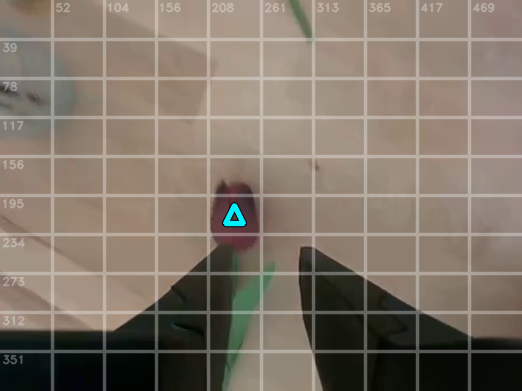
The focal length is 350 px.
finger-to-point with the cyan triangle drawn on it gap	12 centimetres
